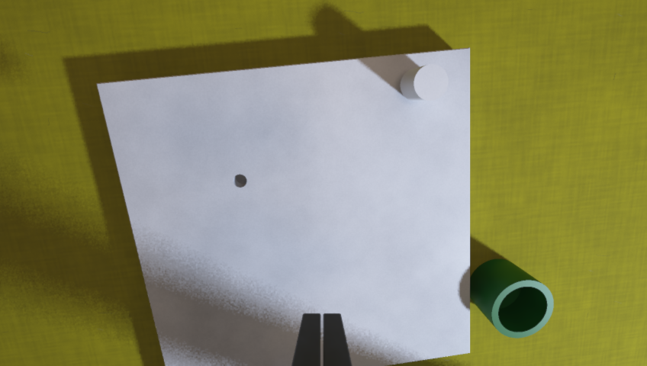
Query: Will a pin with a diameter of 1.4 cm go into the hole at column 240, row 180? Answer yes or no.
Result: No.
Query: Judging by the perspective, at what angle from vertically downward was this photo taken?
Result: 14°.
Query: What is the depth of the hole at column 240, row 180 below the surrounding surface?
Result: 1.0 cm.
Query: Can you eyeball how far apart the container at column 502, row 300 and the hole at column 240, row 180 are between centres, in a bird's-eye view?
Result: 19.8 cm.
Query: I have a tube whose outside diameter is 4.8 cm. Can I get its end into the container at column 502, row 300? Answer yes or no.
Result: No.
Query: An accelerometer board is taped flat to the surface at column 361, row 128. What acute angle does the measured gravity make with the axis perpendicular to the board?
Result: 0°.
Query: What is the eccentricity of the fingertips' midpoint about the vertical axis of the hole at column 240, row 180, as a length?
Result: 5.1 cm.
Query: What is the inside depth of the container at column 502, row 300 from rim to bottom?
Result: 2.6 cm.
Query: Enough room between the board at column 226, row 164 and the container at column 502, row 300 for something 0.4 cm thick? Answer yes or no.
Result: Yes.
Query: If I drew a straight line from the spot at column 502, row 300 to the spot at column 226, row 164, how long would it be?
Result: 19.3 cm.
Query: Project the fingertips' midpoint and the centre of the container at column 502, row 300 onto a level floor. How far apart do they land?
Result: 14.8 cm.
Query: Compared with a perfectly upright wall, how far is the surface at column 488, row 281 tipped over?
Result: 1°.
